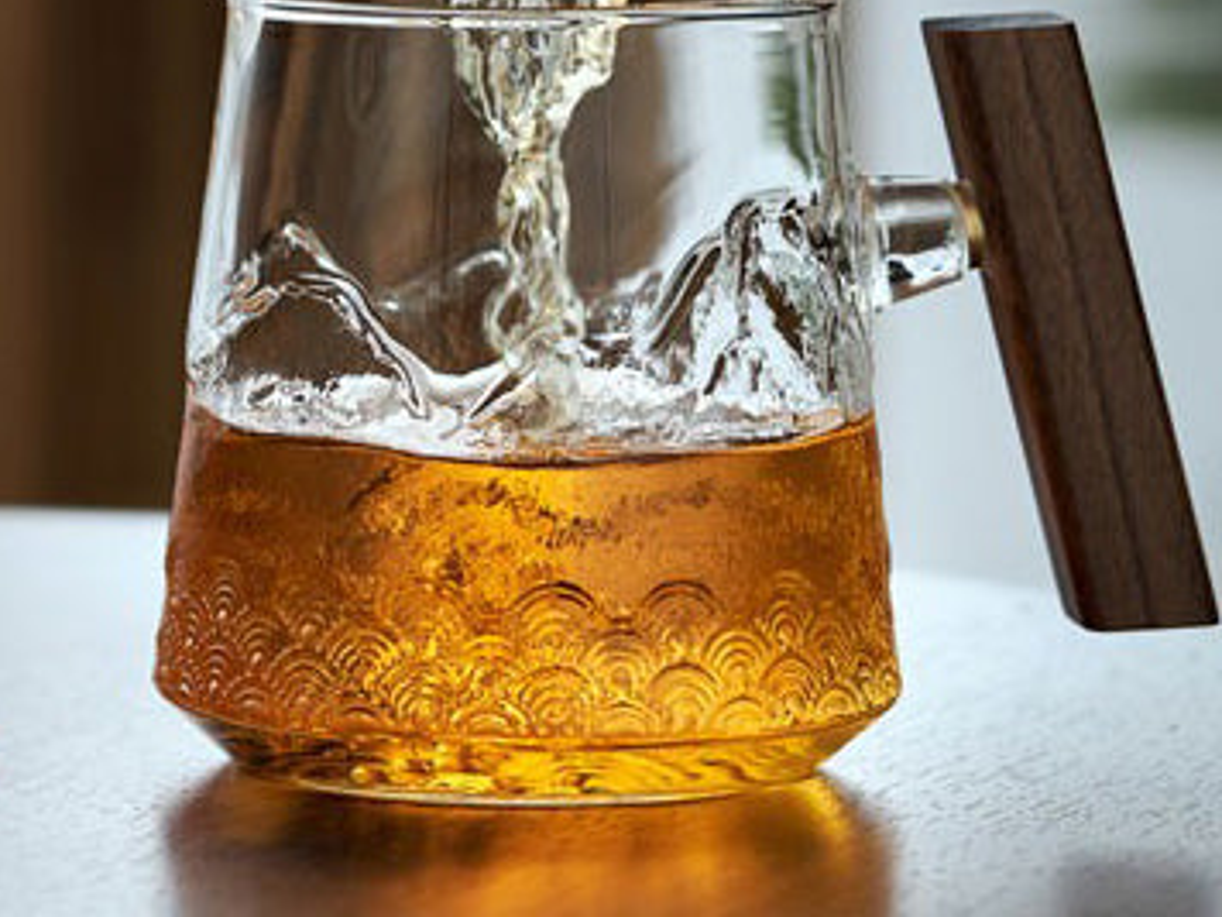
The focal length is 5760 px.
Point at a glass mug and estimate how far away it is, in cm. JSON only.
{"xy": [598, 475], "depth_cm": 68.6}
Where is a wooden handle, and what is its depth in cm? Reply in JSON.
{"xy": [1069, 324], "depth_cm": 73.8}
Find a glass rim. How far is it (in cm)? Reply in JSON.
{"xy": [434, 12], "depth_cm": 69.2}
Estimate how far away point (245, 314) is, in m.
0.708
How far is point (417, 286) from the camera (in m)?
0.694
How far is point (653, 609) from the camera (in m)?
0.687
